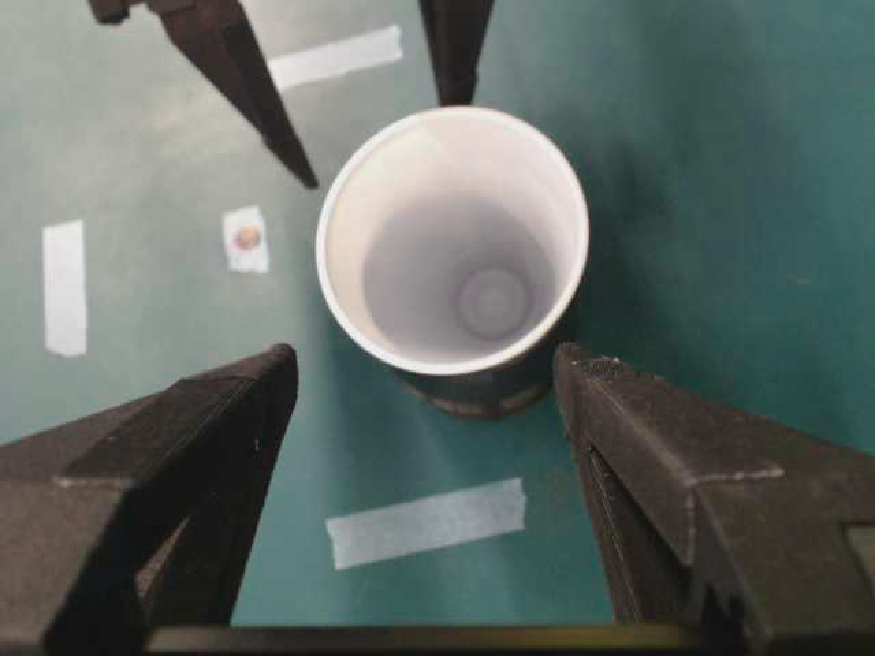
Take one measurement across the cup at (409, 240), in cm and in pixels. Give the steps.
True size ≈ 7.9 cm
Edges: (321, 211), (574, 294)
Apparent size = √((574 - 321)² + (294 - 211)²) = 266 px
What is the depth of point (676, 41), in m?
0.373
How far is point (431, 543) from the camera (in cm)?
31.4
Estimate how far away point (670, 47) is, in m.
0.373
